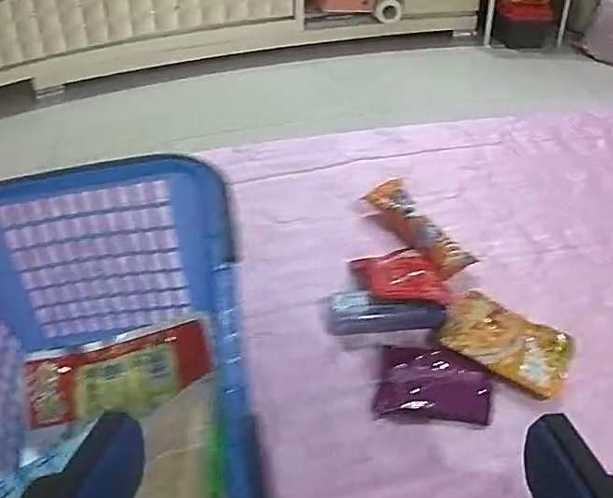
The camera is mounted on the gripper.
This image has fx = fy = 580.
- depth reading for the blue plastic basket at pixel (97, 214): 32.6 cm
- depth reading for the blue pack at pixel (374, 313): 37.1 cm
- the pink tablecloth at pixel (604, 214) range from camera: 46.5 cm
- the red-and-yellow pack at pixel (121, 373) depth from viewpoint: 33.7 cm
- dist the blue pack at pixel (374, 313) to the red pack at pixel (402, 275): 3.4 cm
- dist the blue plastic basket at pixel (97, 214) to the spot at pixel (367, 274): 18.1 cm
